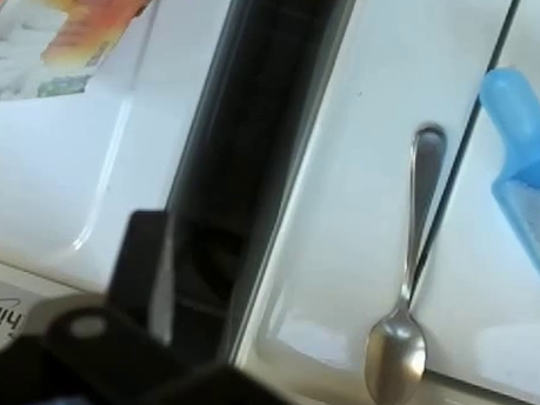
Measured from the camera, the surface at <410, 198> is fifty centimetres away.
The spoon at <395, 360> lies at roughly fifty-one centimetres from the camera.
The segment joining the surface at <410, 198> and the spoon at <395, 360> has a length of nine centimetres.
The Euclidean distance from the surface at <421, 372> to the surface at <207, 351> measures thirteen centimetres.
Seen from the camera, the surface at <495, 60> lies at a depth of forty-eight centimetres.
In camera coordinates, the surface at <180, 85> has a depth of forty-nine centimetres.
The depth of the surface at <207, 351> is fifty-five centimetres.
